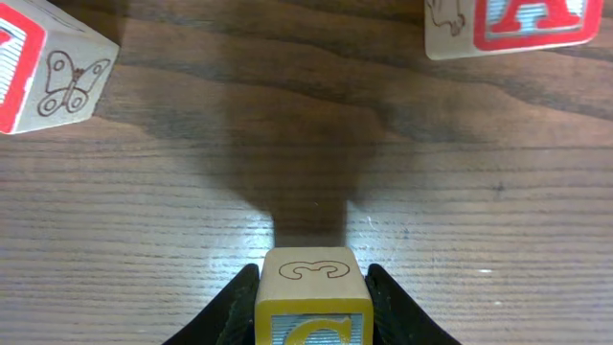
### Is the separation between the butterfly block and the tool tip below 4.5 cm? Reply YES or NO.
NO

